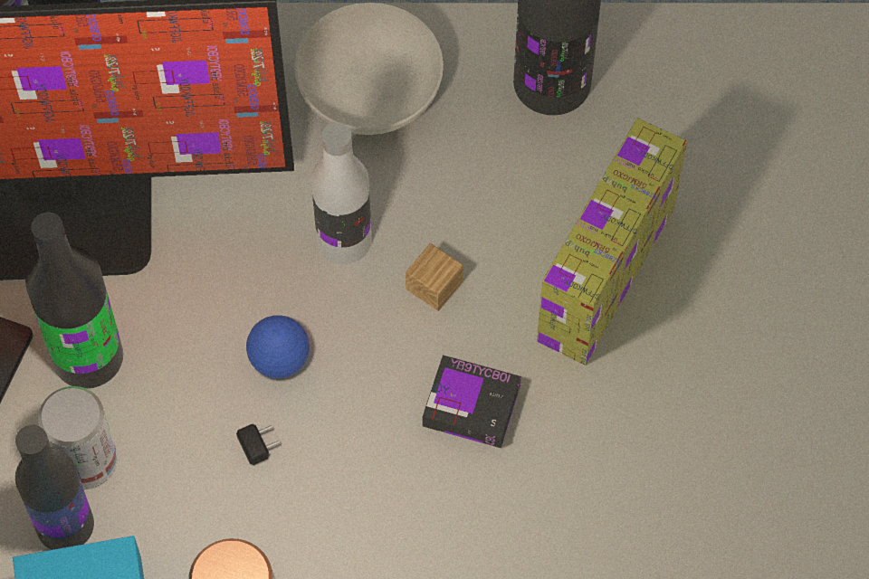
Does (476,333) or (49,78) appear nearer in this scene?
(49,78)

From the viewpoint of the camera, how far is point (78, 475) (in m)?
2.372

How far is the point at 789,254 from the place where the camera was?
2610 mm

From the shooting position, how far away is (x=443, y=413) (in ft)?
8.200

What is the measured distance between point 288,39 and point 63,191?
1.050 feet

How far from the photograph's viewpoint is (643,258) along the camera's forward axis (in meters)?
2.587

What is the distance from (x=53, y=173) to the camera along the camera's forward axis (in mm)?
2551

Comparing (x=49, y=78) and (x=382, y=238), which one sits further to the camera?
(x=382, y=238)

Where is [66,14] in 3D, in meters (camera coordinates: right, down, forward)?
(-0.349, -0.262, 2.275)

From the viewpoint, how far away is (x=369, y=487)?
249.2 cm

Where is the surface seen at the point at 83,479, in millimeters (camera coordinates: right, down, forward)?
(-360, 195, 2463)

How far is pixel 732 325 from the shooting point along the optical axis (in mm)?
2573

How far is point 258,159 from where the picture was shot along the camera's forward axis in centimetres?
254.6

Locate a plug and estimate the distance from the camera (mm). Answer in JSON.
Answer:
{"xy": [254, 443], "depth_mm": 2494}

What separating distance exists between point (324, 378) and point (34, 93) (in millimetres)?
431

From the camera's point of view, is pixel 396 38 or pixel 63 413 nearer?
pixel 63 413

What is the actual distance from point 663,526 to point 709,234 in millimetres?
344

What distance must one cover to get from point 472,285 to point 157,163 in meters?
0.364

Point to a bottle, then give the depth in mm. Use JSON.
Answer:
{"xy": [341, 199], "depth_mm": 2476}
